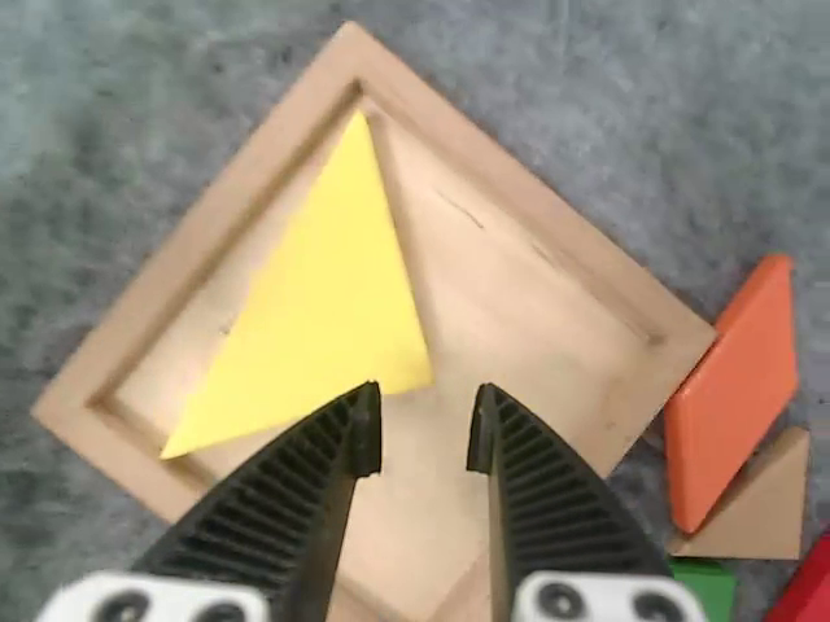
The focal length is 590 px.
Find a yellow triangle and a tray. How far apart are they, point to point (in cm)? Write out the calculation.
Yellow triangle: pixel (326, 312), depth: about 14.9 cm
Tray: pixel (209, 227), depth: about 14.6 cm
Gap in the image plane: about 3.5 cm
Depth gap = 14.9 - 14.6 = 0.3 cm
Distance = sqrt(gap in the image plane^2 + depth gap^2) = sqrt(3.5^2 + 0.3^2) = 3.5 cm
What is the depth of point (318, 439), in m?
0.104
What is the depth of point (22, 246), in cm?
15.2
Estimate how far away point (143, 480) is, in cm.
14.7
